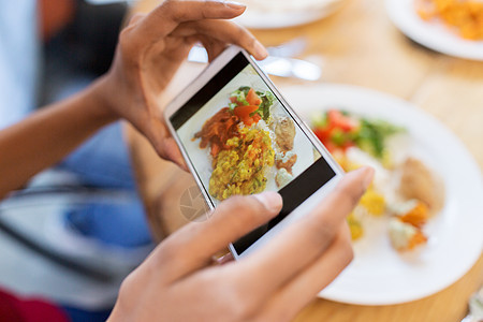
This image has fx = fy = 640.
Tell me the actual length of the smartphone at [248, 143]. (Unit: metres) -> 0.130 metres
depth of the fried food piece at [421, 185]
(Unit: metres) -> 0.678 metres
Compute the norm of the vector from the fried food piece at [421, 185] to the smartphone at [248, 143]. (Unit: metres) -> 0.274 metres
